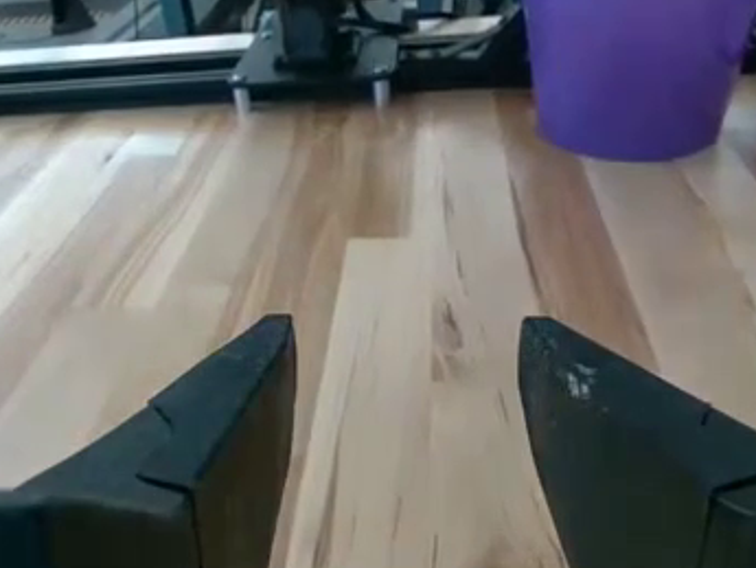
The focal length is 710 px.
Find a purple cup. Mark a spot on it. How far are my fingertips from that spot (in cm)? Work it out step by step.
Where the fingertips would meet: at (416, 353), depth: about 11.0 cm
Purple cup: at (651, 27), depth: about 36.2 cm
Ahead = object depth - fingertip depth = 36.2 - 11.0 = 25.2 cm
Right of the fingertips: about 14.4 cm
Down from the fingertips: about -12.2 cm
Distance = sqrt(ahead^2 + right^2 + down^2) = sqrt(25.2^2 + 14.4^2 + (-12.2)^2) = 31.5 cm
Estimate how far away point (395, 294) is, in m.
0.330
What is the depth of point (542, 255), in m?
0.344
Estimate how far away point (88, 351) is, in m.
0.316
